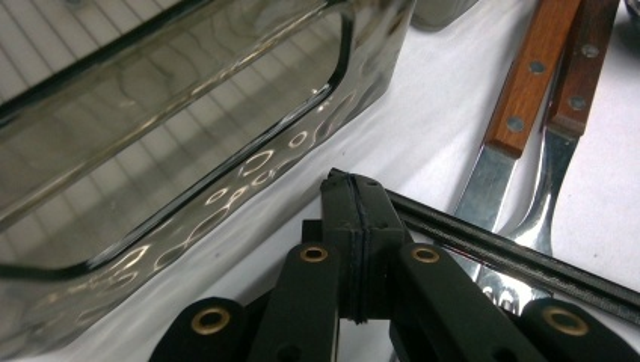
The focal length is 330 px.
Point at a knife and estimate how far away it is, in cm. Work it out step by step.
Location: (532, 70)
Endpoints: (498, 102), (535, 116)
Span in pixels = √((535 − 498)² + (116 − 102)²) = 40 px
Physical span ≈ 1.4 cm
Depth = focal length × physical span ÷ span in pixels = 330 × 1.4 ÷ 40 = 11.5 cm
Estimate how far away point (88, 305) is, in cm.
9.0
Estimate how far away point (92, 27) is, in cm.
14.3
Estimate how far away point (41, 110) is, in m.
0.042
